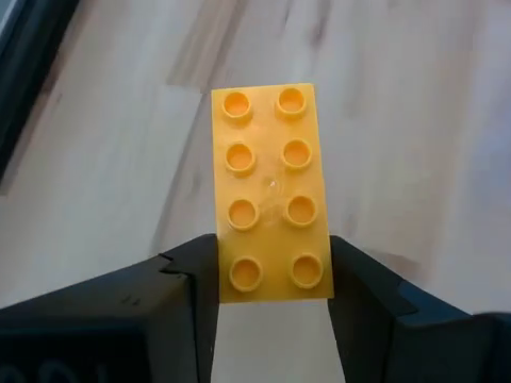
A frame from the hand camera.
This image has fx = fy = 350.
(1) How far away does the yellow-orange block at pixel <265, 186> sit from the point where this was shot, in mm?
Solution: From the viewpoint of this photo, the yellow-orange block at pixel <265, 186> is 96 millimeters away.
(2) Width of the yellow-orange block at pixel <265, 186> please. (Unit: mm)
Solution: From the image, the width of the yellow-orange block at pixel <265, 186> is estimated at 31 millimeters.
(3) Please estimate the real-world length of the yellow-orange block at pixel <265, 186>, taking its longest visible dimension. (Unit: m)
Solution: Physically, the yellow-orange block at pixel <265, 186> is about 0.061 meters in length.
